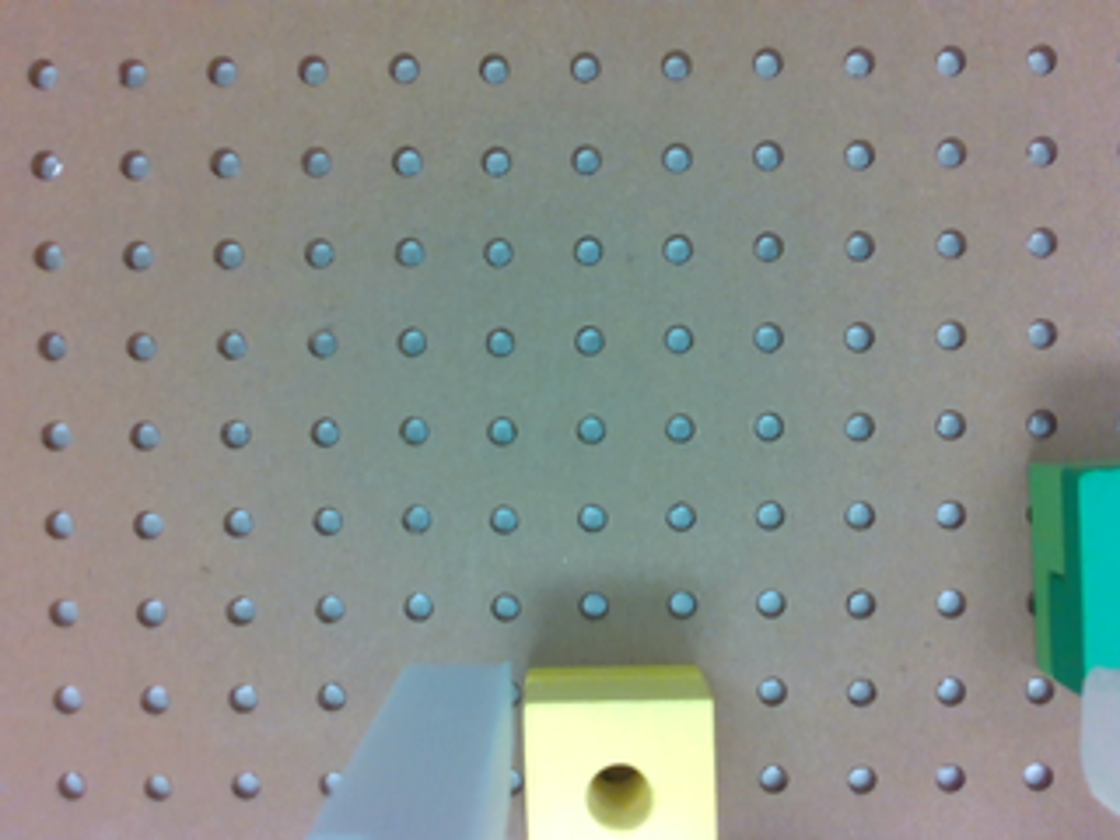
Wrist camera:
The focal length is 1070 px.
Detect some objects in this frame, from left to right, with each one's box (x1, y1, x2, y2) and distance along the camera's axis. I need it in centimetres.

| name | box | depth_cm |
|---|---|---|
| yellow block with hole | [525, 665, 718, 840] | 27.8 |
| green block | [1029, 462, 1120, 693] | 27.9 |

